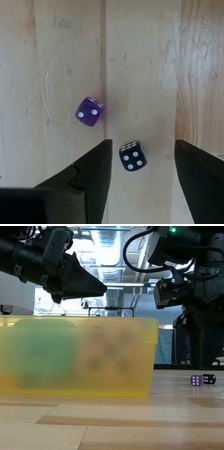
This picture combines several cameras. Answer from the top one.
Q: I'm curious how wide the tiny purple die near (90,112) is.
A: 1.3 centimeters
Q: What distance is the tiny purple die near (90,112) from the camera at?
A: 11.6 centimeters
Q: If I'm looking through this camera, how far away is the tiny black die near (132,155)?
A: 12.4 centimeters
